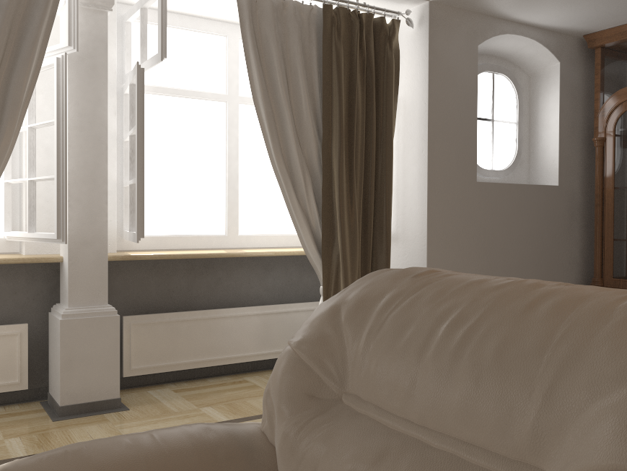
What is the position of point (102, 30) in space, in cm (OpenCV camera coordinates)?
(-110, -106, 331)

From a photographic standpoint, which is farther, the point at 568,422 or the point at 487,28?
the point at 487,28

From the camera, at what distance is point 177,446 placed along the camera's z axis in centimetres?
125

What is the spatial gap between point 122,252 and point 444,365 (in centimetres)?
305

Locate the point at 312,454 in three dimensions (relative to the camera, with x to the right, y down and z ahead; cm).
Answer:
(0, 39, 115)

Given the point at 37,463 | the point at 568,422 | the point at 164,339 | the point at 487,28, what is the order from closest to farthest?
the point at 568,422 → the point at 37,463 → the point at 164,339 → the point at 487,28

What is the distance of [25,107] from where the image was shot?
2.81 m

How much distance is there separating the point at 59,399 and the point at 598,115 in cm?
385

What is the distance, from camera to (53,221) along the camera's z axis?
3.54 meters

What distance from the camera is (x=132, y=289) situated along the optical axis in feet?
12.4

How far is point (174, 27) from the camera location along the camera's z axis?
401cm

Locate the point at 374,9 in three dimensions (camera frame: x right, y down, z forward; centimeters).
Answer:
(35, -131, 372)

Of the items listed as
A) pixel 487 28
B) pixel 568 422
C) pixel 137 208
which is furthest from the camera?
pixel 487 28

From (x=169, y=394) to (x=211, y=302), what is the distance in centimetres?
66

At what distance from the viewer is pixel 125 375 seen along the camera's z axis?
367 cm

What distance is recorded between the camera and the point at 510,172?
4.54m

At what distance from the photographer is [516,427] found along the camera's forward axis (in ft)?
2.94

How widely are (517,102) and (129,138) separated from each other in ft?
8.92

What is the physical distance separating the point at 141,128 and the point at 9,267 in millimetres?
1066

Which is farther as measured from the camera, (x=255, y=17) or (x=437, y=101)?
(x=437, y=101)

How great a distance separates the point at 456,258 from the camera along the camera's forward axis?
3.97 meters

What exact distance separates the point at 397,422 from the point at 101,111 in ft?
8.97
